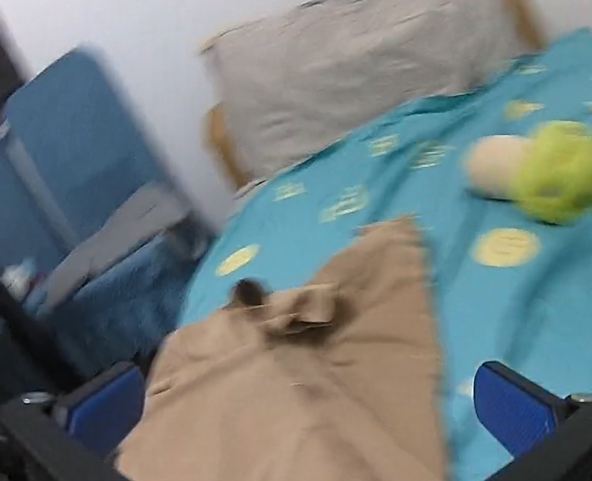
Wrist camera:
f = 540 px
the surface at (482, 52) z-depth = 103.0 centimeters
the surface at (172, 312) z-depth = 120.9 centimeters
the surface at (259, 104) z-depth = 115.0 centimeters
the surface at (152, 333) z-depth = 122.8 centimeters
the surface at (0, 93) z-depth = 149.4 centimeters
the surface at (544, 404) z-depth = 9.4 centimeters
